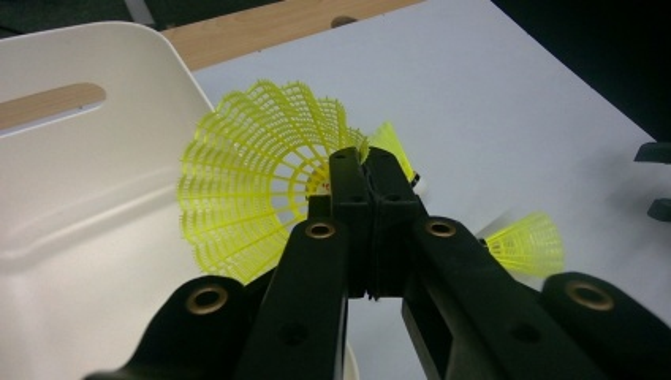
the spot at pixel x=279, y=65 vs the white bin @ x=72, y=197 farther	The spot at pixel x=279, y=65
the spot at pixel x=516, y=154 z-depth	416mm
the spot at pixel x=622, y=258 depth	370mm
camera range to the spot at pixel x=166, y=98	256mm
